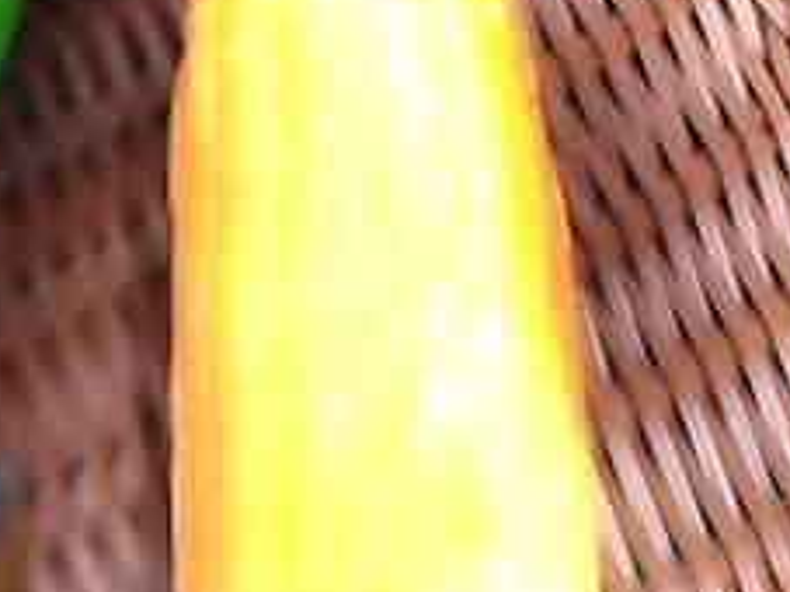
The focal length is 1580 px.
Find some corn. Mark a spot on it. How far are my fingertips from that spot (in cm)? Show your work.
Where the fingertips would meet: at (484, 497), depth ~ 12.3 cm
Corn: at (381, 433), depth ~ 16.2 cm
Ahead = object depth - fingertip depth = 16.2 - 12.3 = 3.9 cm
Right of the fingertips ~ -1.0 cm
Down from the fingertips ~ 0.3 cm
Total distance = sqrt(ahead**2 + right**2 + down**2) = sqrt(3.9**2 + (-1.0)**2 + 0.3**2) = 4.0 cm
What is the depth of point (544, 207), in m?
0.181
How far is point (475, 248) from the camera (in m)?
0.171
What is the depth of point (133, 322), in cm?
21.0
